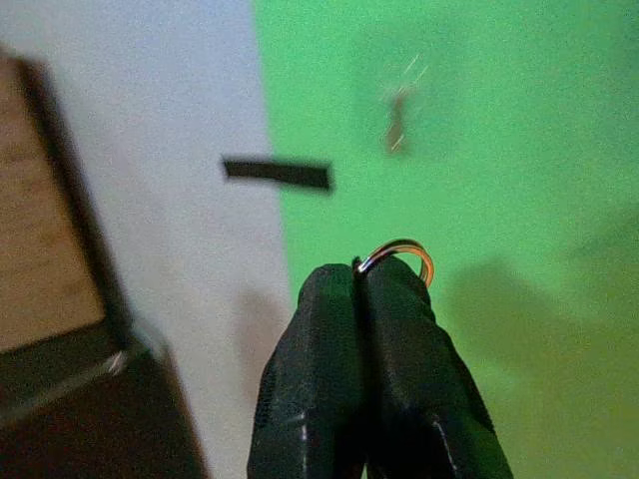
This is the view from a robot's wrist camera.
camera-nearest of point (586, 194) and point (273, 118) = point (586, 194)
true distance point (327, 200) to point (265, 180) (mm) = 61
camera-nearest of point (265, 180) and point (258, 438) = point (258, 438)
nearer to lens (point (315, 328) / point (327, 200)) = point (315, 328)
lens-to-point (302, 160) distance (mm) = 246
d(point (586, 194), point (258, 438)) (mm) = 142
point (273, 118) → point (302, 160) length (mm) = 33
